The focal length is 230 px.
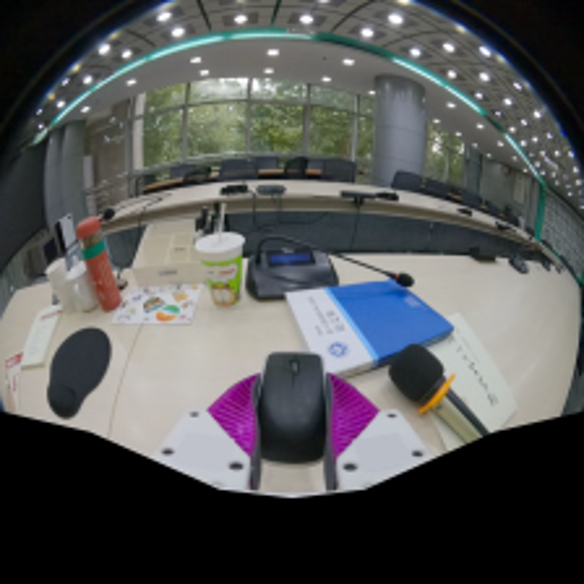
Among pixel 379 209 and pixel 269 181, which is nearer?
pixel 379 209

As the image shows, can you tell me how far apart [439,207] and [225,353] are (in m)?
2.319

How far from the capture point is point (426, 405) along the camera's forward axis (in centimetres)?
24.5

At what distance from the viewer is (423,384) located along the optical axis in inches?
9.55

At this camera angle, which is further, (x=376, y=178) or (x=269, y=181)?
(x=376, y=178)

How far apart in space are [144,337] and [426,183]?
4296mm

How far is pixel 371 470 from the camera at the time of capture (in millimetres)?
60

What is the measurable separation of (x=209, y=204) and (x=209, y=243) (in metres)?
1.210

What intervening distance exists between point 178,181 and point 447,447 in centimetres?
361.9

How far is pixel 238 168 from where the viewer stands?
218.8 cm

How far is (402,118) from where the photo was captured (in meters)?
2.597

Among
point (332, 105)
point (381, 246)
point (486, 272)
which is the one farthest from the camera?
point (332, 105)

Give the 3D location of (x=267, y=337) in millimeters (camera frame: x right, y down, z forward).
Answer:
(-44, 81, 390)

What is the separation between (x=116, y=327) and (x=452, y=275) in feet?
3.154

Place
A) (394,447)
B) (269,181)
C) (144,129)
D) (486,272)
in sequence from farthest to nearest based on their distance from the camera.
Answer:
(144,129) → (269,181) → (486,272) → (394,447)

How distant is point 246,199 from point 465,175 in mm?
6869

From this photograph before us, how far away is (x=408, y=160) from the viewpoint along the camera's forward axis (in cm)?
298.7

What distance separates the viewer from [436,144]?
3949 millimetres

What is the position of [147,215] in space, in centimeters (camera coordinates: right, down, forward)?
(-104.9, -55.1, 133.6)

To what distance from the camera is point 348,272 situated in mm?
597

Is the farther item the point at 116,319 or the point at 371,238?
the point at 371,238

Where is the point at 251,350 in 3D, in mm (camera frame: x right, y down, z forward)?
(-67, 98, 363)

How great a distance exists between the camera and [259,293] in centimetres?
46.7
